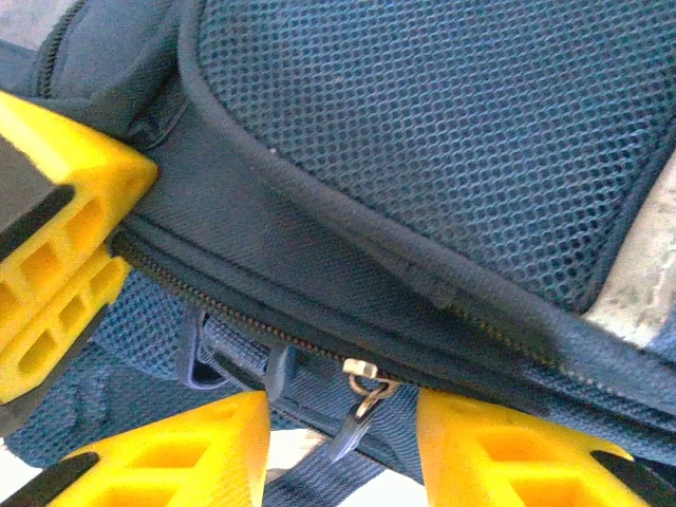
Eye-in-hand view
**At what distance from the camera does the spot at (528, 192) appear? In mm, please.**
It's 70 mm away.

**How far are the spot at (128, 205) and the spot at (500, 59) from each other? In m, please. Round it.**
I get 0.08 m.

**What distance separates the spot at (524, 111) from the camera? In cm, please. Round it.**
7 cm.

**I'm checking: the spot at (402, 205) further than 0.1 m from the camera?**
No.

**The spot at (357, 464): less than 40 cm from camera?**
Yes.

